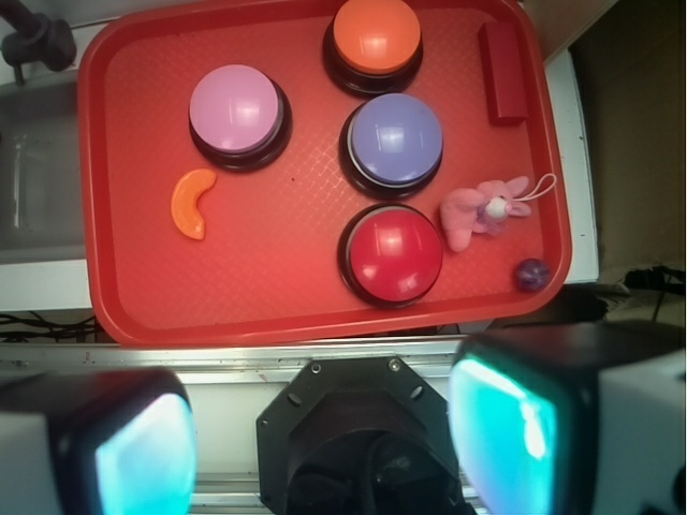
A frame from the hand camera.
Q1. What's the distance to the tray seen at <107, 300> from the camera position? Answer in centimetres. No need to be exact.
A1. Approx. 29 cm.

Q2. distance from camera to the orange crescent seen at <193, 203>? Answer in centimetres. No need to be exact.
A2. Approx. 29 cm.

Q3. Find the depth of pixel <18, 281>. Answer in centimetres. No need to be exact.
A3. Approx. 31 cm.

